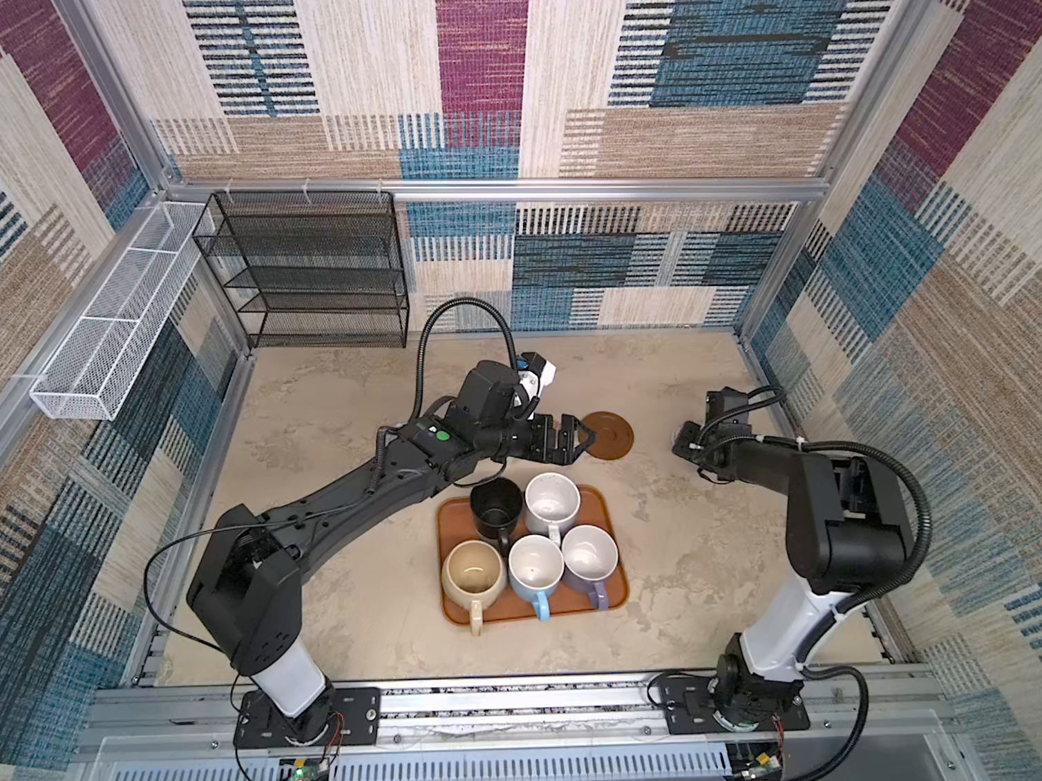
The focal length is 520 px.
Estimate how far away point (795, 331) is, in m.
1.083
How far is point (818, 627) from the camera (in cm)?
55.8
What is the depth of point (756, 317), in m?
1.217
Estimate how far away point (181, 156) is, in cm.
91.3
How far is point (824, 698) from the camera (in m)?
0.773
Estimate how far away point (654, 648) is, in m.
0.808
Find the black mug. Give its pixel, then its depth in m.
(496, 502), 0.896 m
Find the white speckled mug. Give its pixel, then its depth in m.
(553, 499), 0.928 m
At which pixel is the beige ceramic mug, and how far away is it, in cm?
(475, 572), 86.6 cm
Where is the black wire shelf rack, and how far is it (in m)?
(299, 269), 1.115 m
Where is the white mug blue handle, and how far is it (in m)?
(536, 561), 0.833 m
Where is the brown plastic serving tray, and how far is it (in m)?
(507, 556), 0.789 m
